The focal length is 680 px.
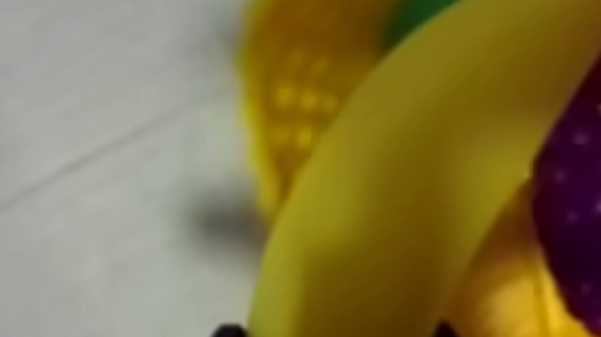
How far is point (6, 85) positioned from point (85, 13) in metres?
0.06

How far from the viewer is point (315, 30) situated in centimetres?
22.7

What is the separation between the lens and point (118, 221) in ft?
1.07

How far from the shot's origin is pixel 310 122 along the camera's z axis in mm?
231

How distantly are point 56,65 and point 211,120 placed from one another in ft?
0.30

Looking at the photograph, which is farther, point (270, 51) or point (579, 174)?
point (579, 174)

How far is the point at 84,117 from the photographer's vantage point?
0.33 metres

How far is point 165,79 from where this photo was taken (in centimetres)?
32.1

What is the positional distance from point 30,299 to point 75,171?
0.07m

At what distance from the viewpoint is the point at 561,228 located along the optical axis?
0.25 metres

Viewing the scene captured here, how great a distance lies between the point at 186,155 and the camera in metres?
0.32

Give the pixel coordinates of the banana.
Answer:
[433,198]

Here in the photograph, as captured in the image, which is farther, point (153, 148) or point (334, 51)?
point (153, 148)

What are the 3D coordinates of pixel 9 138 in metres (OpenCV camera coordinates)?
(-0.156, -0.017, 0.338)

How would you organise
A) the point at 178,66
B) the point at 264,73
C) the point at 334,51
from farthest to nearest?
the point at 178,66, the point at 334,51, the point at 264,73

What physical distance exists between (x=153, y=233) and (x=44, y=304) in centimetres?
7.7

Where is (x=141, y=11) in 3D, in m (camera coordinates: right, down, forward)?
(-0.079, -0.078, 0.324)

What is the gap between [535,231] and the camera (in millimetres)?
264
